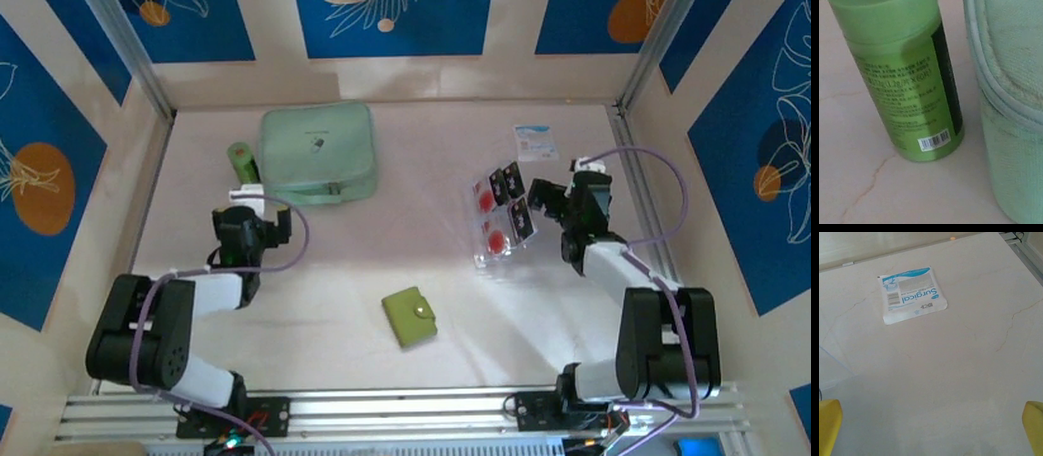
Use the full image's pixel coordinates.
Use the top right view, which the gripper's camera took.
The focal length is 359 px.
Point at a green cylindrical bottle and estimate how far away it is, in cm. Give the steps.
Pixel: (900, 57)
Edge pixels: (862, 77), (945, 41)
Apparent size = sqrt((945 - 862)**2 + (77 - 41)**2) = 90 px
Real size ~ 4.6 cm
Distance = focal length * real size / apparent size = 359 * 4.6 / 90 = 18.3 cm
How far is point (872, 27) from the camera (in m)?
0.158
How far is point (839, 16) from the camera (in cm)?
16.0
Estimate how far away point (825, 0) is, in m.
0.409
